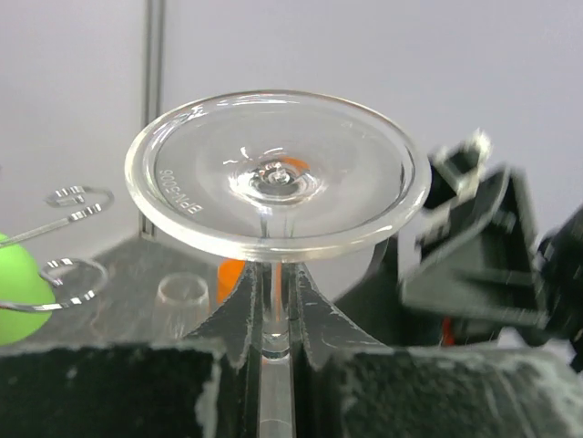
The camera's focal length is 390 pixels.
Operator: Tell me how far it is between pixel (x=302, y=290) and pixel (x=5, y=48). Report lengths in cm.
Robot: about 63.3 centimetres
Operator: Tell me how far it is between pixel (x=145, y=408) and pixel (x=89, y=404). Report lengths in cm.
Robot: about 0.4 centimetres
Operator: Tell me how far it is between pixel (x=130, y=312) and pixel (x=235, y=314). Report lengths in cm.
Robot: about 64.1 centimetres
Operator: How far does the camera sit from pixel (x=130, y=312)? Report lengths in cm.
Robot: about 66.1 centimetres
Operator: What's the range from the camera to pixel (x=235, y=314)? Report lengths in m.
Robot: about 0.092 metres
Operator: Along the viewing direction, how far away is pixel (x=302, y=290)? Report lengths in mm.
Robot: about 109 millimetres
